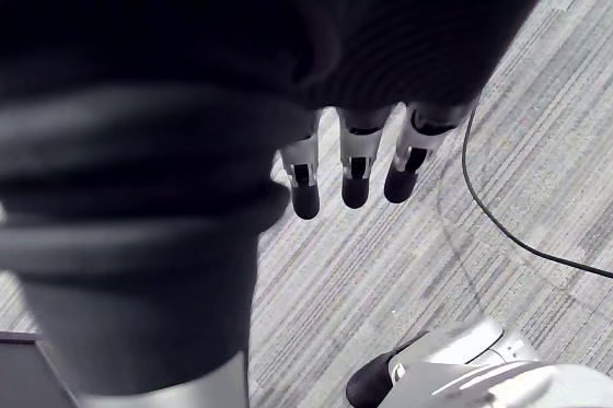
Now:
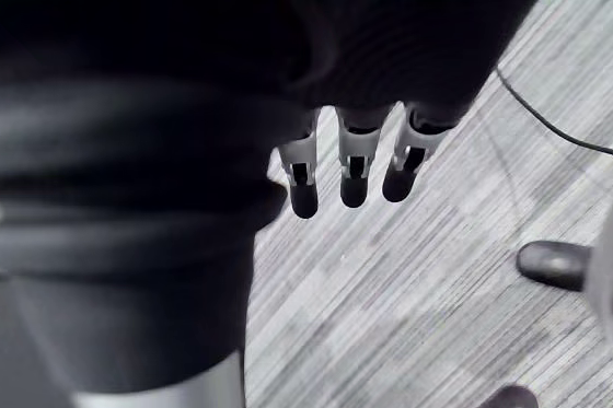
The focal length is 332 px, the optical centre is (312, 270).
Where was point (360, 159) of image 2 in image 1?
on the gripper
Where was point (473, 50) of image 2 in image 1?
on the gripper
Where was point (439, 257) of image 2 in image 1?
[502, 299]
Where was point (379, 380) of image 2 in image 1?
out of view
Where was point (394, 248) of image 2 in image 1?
[452, 291]
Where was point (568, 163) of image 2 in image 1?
out of view
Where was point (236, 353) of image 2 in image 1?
on the gripper
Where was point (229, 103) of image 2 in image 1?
on the gripper
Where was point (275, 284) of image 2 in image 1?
[319, 335]
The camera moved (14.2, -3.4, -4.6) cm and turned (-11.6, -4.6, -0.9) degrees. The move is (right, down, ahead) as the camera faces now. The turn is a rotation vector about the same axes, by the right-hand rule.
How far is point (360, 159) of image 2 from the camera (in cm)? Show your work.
Same point in image 1: it moves with the camera, so can't triangulate
Depth ≈ 15.3 cm
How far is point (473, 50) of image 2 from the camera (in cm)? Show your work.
Same point in image 1: it moves with the camera, so can't triangulate
Depth ≈ 7.0 cm
